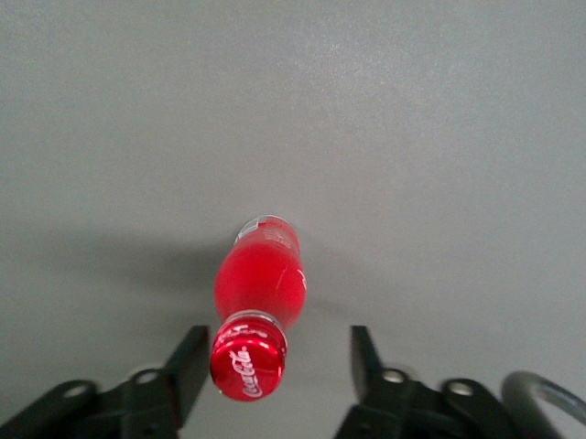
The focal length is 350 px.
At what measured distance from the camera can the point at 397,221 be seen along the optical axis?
11.89 inches

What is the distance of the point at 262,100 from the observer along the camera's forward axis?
27.8 centimetres

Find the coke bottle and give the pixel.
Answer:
(262,283)

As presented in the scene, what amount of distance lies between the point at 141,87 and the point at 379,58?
0.187m

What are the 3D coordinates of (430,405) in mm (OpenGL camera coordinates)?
(37, -52, -97)

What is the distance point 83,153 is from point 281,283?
0.693 ft

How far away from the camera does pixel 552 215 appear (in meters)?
0.309

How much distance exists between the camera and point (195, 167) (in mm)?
283

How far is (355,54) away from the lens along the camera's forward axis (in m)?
0.276

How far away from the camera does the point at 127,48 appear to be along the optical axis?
265mm

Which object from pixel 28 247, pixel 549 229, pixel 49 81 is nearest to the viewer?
pixel 49 81

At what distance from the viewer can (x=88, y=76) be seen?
26.6 cm

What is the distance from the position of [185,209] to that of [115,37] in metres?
0.139

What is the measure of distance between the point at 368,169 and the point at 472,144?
0.298 ft

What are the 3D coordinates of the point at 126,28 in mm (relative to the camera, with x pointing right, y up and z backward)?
(-128, 144, -262)

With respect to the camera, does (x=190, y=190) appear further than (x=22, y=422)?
Yes

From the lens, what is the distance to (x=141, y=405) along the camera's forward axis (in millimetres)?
88

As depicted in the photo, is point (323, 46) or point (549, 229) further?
point (549, 229)
